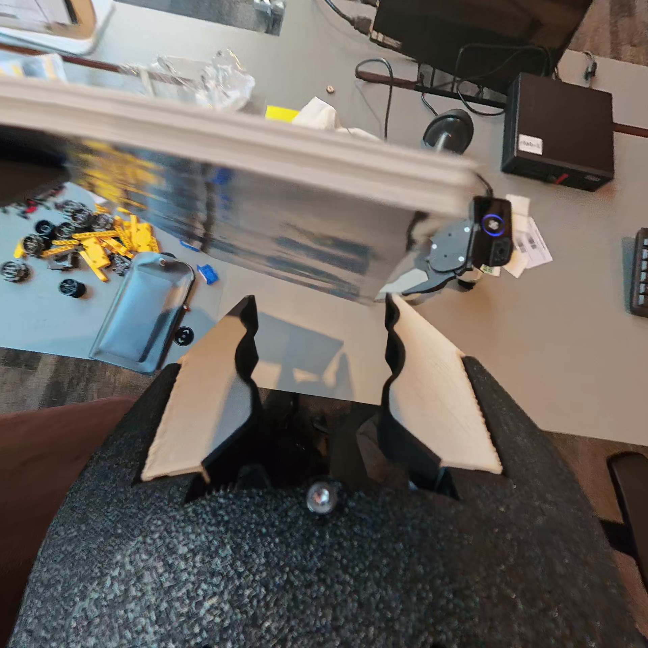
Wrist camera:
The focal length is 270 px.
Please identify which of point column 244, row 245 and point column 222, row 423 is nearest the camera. That would be point column 222, row 423.
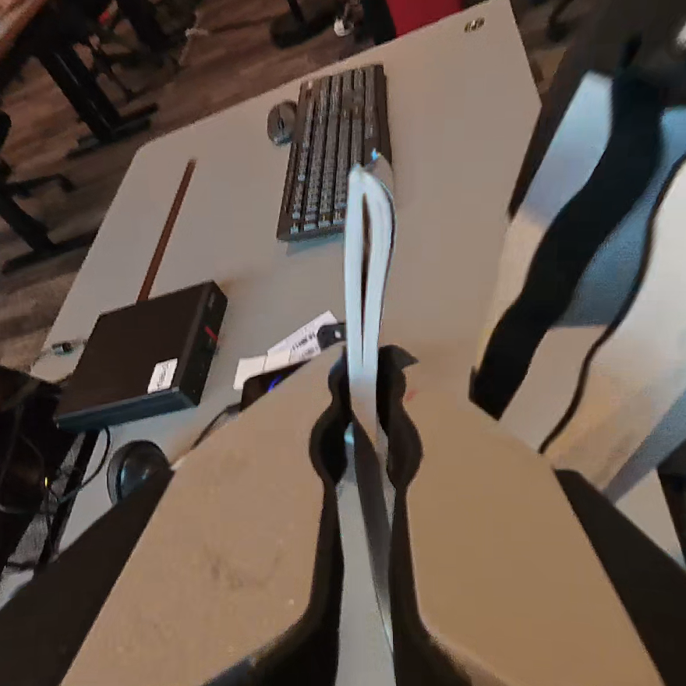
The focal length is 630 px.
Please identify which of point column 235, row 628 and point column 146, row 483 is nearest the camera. That would be point column 235, row 628.
